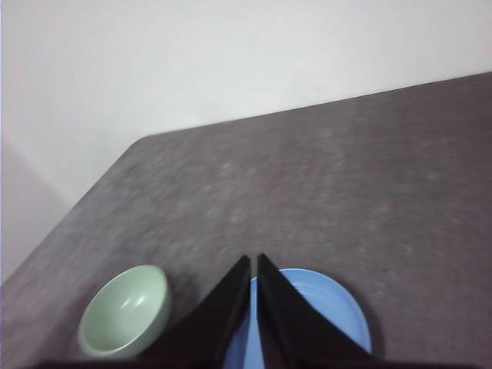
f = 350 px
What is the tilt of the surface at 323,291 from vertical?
47°

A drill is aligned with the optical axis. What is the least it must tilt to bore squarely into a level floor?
55°

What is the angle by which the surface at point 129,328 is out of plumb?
86°

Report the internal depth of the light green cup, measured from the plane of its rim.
5 centimeters

